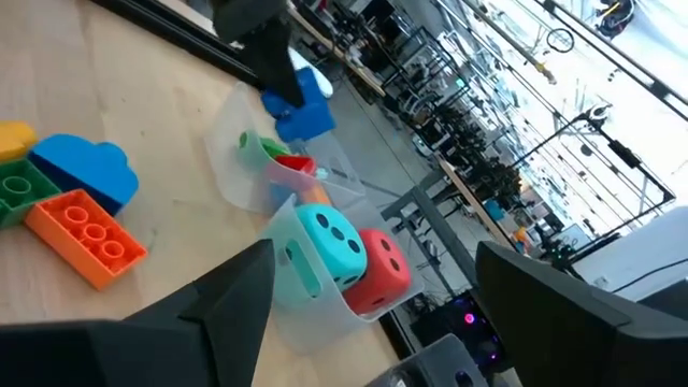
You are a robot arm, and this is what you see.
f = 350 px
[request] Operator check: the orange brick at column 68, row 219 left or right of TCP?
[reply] left
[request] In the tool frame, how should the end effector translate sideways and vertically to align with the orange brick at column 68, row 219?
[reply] left 18.7 centimetres; down 3.5 centimetres
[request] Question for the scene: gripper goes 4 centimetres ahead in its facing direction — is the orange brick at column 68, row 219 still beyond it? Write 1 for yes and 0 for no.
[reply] 1
